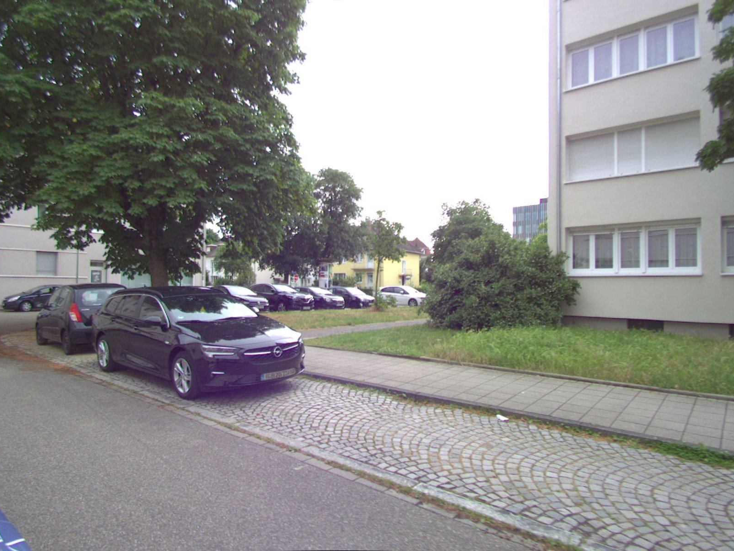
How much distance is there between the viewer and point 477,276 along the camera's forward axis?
45.7 ft

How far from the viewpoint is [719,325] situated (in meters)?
12.2

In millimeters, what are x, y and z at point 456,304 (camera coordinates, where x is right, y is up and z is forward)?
(2676, -854, 13922)

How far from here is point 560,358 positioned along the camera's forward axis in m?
7.39

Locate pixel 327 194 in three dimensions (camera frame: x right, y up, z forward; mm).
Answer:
(-4463, 8738, 50973)

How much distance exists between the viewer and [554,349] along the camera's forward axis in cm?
788

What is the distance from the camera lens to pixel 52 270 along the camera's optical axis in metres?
28.2

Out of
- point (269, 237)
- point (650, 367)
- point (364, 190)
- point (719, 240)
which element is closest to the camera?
point (650, 367)

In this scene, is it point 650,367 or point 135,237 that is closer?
point 650,367

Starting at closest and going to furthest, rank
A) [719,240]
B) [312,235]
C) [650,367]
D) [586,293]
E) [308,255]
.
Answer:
[650,367] < [719,240] < [586,293] < [312,235] < [308,255]

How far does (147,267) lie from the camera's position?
17307 mm

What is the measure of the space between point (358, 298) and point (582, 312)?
49.3 feet

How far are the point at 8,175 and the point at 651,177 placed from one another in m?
20.8

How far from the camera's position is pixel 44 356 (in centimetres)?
970

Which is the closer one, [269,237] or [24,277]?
[269,237]

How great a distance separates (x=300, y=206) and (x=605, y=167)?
36.6ft

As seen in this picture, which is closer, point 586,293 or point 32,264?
point 586,293

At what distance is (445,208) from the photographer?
32.7 m

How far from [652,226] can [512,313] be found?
4.58 meters

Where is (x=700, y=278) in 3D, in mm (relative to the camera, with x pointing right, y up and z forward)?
(8520, -79, 12245)

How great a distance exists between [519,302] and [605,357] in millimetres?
5880

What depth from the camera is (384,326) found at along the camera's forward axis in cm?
1563

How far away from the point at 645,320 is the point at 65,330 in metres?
14.9
